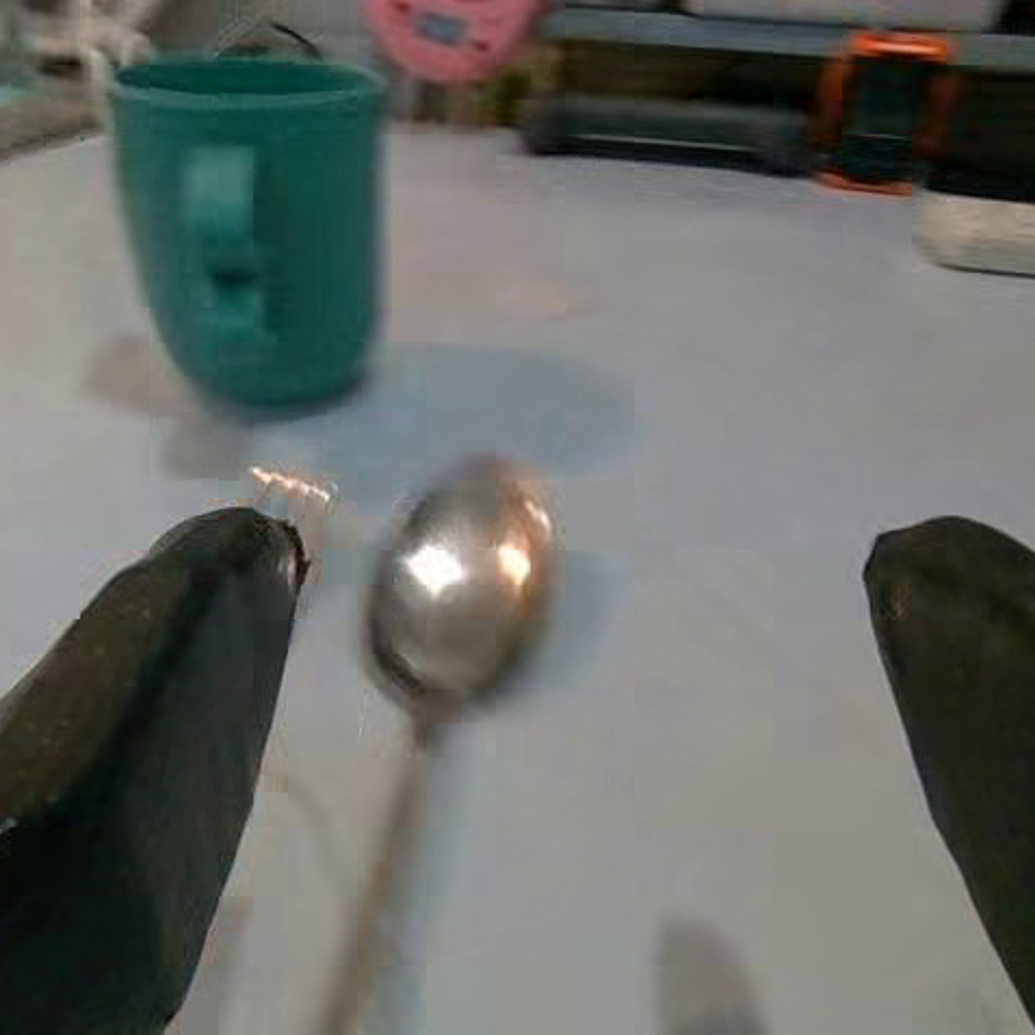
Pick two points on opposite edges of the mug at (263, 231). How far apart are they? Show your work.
Actual size: about 7.1 cm
Endpoints: (129, 230), (380, 233)
Size in pixels = sqrt((380 - 129)^2 + (233 - 230)^2) = 251 px
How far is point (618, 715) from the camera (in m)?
0.180
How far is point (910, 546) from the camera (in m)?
0.093
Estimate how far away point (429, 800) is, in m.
0.161
